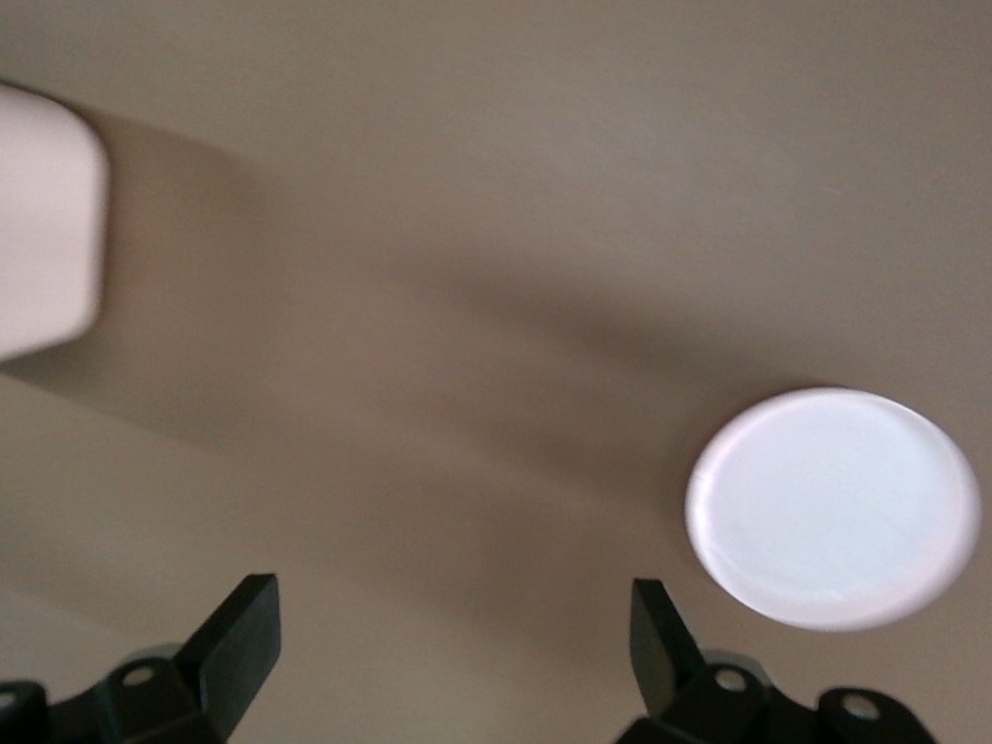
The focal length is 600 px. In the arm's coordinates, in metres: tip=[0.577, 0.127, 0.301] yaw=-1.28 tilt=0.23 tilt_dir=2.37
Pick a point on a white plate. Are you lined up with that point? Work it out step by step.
White plate: at (831, 510)
Spot straight below the gripper: (561, 364)
Offset right in the image: about 0.203 m
Offset up in the image: about -0.106 m
Image right, in the arm's axes = (cos(yaw), sin(yaw)) = (cos(-1.28), sin(-1.28)) = (0.287, -0.958)
Image up, in the arm's axes = (-sin(yaw), cos(yaw)) = (0.958, 0.287)
Move = offset right * image right + offset up * image up = 0.203 * (0.287, -0.958) + (-0.106) * (0.958, 0.287) = (-0.043, -0.225) m
Target = tip + move = (0.577, 0.127) + (-0.043, -0.225) = (0.534, -0.098) m
Distance to move = sqrt((-0.043)^2 + (-0.225)^2) = 0.229 m
Lined up (within 0.02 m)? 0.229 >= 0.02, so no
